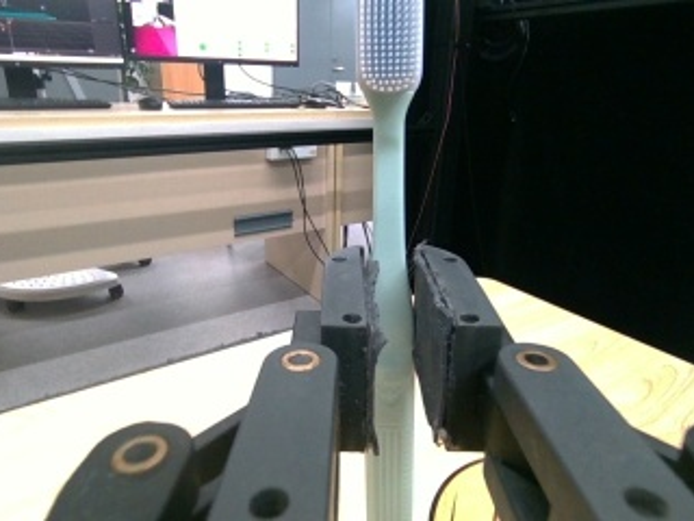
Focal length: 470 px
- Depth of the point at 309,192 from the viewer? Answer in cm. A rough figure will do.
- I'd say 172 centimeters.
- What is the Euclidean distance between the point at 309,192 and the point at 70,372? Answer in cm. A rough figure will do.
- I'd say 99 centimeters.
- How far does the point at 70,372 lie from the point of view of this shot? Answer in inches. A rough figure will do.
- It's roughly 59 inches from the lens.
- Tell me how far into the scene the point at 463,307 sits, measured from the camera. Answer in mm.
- The depth is 82 millimeters.
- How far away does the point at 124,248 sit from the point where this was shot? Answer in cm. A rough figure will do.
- It's about 144 centimeters away.
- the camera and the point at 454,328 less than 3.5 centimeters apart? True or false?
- false
